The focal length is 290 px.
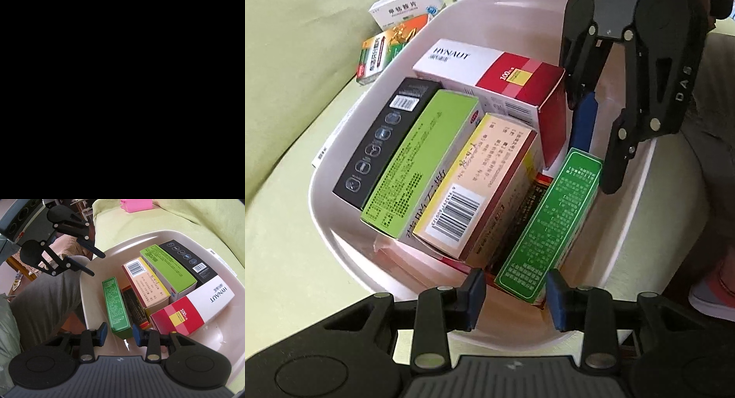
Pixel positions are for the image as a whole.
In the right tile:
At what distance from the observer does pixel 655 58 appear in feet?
0.401

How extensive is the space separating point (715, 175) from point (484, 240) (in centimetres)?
34.4

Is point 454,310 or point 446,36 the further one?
point 446,36

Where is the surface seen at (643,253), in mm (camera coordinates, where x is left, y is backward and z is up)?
(-153, -260, -54)

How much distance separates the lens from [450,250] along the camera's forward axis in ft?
0.591

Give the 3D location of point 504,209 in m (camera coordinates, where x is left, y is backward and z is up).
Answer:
(-0.010, -0.204, -0.007)

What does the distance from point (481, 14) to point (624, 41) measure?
19.3 centimetres

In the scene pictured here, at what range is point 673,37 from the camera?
0.106 m

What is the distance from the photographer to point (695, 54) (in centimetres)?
10.3

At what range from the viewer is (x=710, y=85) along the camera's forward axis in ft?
0.828

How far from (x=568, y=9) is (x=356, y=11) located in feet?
1.309

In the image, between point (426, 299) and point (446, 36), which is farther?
point (446, 36)

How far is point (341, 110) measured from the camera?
1.459 ft

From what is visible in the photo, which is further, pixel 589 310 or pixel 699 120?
pixel 699 120

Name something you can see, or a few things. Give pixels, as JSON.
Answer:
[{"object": "white bin", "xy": [625, 227]}]

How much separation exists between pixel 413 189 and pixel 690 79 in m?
0.182

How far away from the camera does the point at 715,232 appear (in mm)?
385

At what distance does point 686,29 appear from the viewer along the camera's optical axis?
9.7 centimetres
